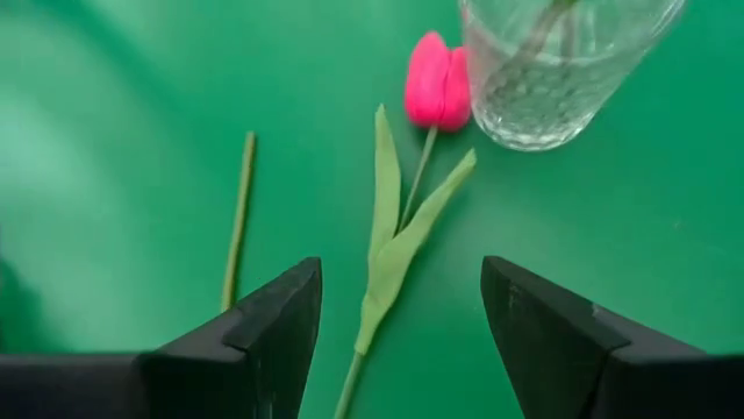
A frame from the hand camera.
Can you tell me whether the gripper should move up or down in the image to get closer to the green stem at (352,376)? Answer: Down
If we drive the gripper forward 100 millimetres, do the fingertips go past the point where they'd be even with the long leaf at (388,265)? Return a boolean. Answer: True
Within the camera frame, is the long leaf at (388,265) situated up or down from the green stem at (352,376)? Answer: Up
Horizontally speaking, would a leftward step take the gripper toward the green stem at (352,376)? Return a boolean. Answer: True
